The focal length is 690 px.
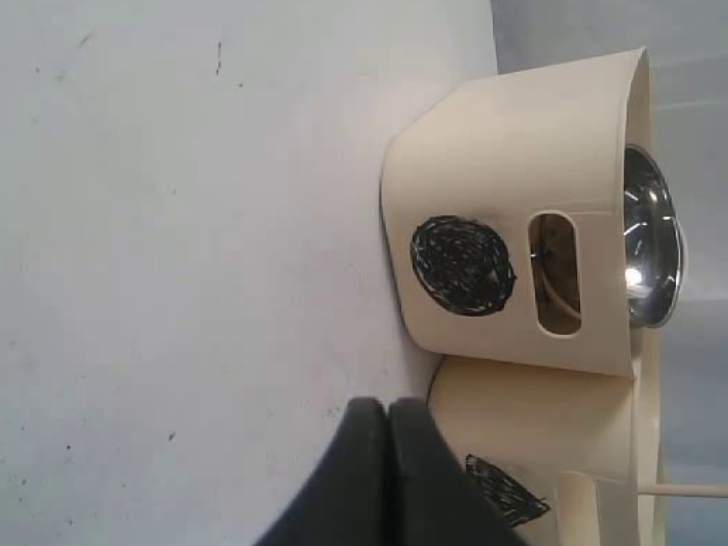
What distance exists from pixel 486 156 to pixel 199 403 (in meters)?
0.209

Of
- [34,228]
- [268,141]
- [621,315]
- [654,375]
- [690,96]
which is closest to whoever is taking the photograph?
[34,228]

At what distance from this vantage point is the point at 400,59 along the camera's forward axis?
17.98 inches

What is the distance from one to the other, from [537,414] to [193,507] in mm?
254

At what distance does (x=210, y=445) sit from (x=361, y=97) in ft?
0.716

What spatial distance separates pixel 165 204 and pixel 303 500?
0.623 feet

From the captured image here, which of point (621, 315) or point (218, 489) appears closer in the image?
point (218, 489)

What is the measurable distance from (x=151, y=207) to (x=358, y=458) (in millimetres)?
179

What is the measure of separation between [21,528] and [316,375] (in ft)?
0.552

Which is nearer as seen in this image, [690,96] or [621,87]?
[621,87]

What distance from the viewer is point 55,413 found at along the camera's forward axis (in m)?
0.213

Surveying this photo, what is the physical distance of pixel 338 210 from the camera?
0.375 metres

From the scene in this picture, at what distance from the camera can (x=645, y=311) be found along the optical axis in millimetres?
436

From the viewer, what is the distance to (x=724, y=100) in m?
0.673

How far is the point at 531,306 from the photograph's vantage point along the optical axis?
39.6 cm

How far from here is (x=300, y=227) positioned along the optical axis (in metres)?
0.339

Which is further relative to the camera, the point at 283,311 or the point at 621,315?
the point at 621,315

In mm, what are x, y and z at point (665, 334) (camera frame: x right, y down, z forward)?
(346, 70, 795)

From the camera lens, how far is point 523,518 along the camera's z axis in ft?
1.553

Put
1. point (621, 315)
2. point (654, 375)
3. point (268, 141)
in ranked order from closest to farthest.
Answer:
point (268, 141)
point (621, 315)
point (654, 375)

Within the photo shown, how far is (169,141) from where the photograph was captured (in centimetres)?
25.7

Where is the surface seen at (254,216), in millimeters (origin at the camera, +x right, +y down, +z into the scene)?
(-48, -25, 304)

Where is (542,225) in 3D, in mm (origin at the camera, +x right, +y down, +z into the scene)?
(98, -26, 377)
